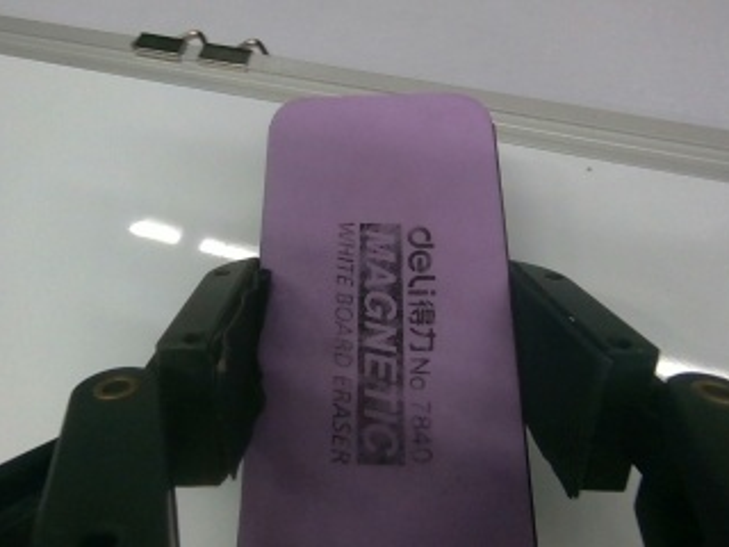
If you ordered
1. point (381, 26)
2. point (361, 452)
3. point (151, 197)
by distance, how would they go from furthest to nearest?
1. point (381, 26)
2. point (151, 197)
3. point (361, 452)

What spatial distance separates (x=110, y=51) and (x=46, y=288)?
3.58 inches

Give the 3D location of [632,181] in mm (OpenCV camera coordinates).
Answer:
(76, -26, 146)

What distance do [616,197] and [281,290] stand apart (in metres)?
0.106

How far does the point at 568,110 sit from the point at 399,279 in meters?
0.103

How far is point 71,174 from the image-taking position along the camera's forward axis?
0.152 m

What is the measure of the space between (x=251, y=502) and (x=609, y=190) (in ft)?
0.412

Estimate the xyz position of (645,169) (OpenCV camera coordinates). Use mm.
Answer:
(80, -30, 147)

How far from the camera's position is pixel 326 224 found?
0.294ft

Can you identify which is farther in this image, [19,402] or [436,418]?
[19,402]

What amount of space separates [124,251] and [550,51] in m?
0.159

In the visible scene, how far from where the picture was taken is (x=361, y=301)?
0.279 ft

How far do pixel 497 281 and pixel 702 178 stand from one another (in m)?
0.098

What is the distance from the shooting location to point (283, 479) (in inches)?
3.02

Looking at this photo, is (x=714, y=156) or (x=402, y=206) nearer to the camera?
(x=402, y=206)

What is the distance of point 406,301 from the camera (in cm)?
8.5

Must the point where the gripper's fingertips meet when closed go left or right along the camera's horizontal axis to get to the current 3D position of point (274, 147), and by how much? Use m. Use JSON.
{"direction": "left", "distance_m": 0.019}

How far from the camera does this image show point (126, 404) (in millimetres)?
59

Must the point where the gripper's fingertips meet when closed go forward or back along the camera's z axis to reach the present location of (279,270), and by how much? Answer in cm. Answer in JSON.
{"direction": "back", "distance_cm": 2.5}

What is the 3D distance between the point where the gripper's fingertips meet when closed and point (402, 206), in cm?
2.9

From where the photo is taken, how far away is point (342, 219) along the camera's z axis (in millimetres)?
90

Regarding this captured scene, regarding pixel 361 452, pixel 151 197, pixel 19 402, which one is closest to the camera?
pixel 361 452

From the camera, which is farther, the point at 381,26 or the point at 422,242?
the point at 381,26

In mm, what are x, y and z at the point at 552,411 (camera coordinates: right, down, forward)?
(28, 21, 76)

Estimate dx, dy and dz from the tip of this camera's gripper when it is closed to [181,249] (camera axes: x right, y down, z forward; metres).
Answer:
(-0.055, -0.013, 0.028)

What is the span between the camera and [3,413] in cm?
12.3

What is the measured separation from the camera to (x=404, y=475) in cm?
7.7
